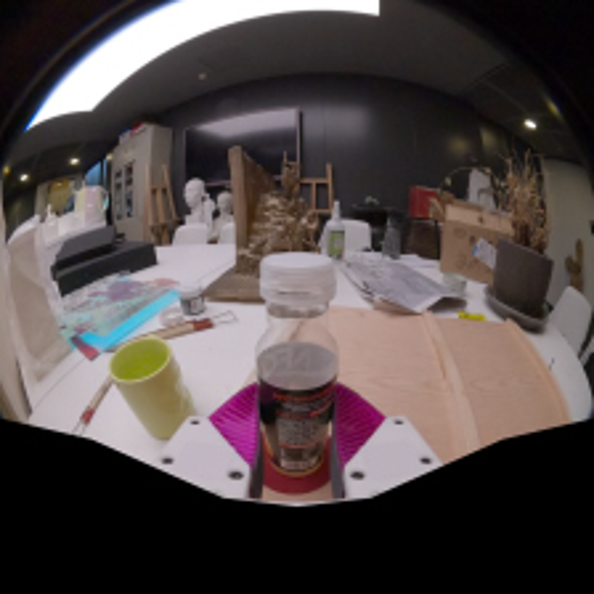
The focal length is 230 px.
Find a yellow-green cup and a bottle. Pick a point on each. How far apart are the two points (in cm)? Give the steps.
Yellow-green cup: at (157, 399), depth ≈ 17.5 cm
Bottle: at (295, 356), depth ≈ 10.1 cm
Gap across the image ≈ 15.2 cm
Depth gap = 17.5 - 10.1 = 7.4 cm
Straight-line distance = sqrt(gap across the image^2 + depth gap^2) = sqrt(15.2^2 + 7.4^2) = 16.9 cm
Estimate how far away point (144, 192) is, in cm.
209.9
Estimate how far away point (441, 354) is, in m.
0.318
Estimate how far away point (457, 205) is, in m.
0.832
